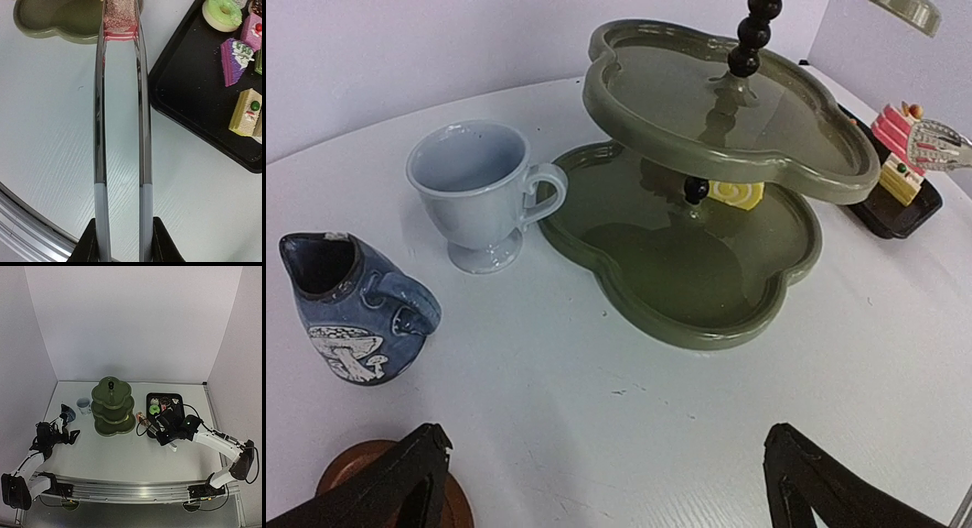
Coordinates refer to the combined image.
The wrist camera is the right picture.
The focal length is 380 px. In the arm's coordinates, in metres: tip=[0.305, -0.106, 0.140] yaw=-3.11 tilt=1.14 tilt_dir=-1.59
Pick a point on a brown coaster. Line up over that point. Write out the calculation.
Brown coaster: pixel (458, 507)
Where the gripper would land: (583, 488)
Offset right in the picture ≈ -0.076 m
Offset up in the picture ≈ -0.021 m
Picture right, in the arm's axes = (cos(yaw), sin(yaw)) = (cos(-3.11), sin(-3.11)) = (-1.000, -0.032)
Picture up, in the arm's axes = (-sin(yaw), cos(yaw)) = (0.032, -1.000)
Move = offset right * picture right + offset up * picture up = -0.076 * (-1.000, -0.032) + (-0.021) * (0.032, -1.000) = (0.075, 0.023) m
New position = tip + move = (0.305, -0.106) + (0.075, 0.023) = (0.380, -0.083) m
Distance to move = sqrt(0.075^2 + 0.023^2) = 0.078 m
Lined up before moving (within 0.02 m)? 0.078 >= 0.02, so no
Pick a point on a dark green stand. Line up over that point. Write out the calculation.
Dark green stand: pixel (707, 264)
Where the gripper would land: (583, 488)
Offset right in the picture ≈ 0.100 m
Offset up in the picture ≈ 0.178 m
Picture right, in the arm's axes = (cos(yaw), sin(yaw)) = (cos(-3.11), sin(-3.11)) = (-1.000, -0.032)
Picture up, in the arm's axes = (-sin(yaw), cos(yaw)) = (0.032, -1.000)
Move = offset right * picture right + offset up * picture up = 0.100 * (-1.000, -0.032) + 0.178 * (0.032, -1.000) = (-0.094, -0.181) m
New position = tip + move = (0.305, -0.106) + (-0.094, -0.181) = (0.211, -0.287) m
Distance to move = sqrt((-0.094)^2 + (-0.181)^2) = 0.204 m
Lined up before moving (within 0.02 m)? 0.204 >= 0.02, so no
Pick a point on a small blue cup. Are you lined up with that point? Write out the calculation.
Small blue cup: pixel (354, 308)
Where the gripper would land: (583, 488)
Offset right in the picture ≈ -0.141 m
Offset up in the picture ≈ 0.075 m
Picture right, in the arm's axes = (cos(yaw), sin(yaw)) = (cos(-3.11), sin(-3.11)) = (-1.000, -0.032)
Picture up, in the arm's axes = (-sin(yaw), cos(yaw)) = (0.032, -1.000)
Move = offset right * picture right + offset up * picture up = -0.141 * (-1.000, -0.032) + 0.075 * (0.032, -1.000) = (0.143, -0.070) m
New position = tip + move = (0.305, -0.106) + (0.143, -0.070) = (0.448, -0.176) m
Distance to move = sqrt(0.143^2 + (-0.070)^2) = 0.159 m
Lined up (within 0.02 m)? 0.159 >= 0.02, so no
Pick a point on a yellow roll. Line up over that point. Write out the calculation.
Yellow roll: pixel (738, 193)
Where the gripper would land: (583, 488)
Offset right in the picture ≈ 0.141 m
Offset up in the picture ≈ 0.255 m
Picture right, in the arm's axes = (cos(yaw), sin(yaw)) = (cos(-3.11), sin(-3.11)) = (-1.000, -0.032)
Picture up, in the arm's axes = (-sin(yaw), cos(yaw)) = (0.032, -1.000)
Move = offset right * picture right + offset up * picture up = 0.141 * (-1.000, -0.032) + 0.255 * (0.032, -1.000) = (-0.133, -0.260) m
New position = tip + move = (0.305, -0.106) + (-0.133, -0.260) = (0.172, -0.366) m
Distance to move = sqrt((-0.133)^2 + (-0.260)^2) = 0.292 m
Lined up before moving (within 0.02 m)? 0.292 >= 0.02, so no
